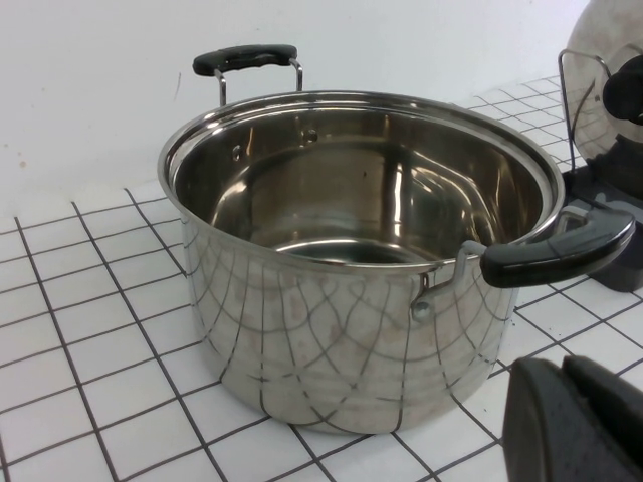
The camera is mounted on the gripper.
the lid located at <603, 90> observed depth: 476mm
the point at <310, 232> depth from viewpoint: 494mm
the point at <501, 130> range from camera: 408mm
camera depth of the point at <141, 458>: 343mm
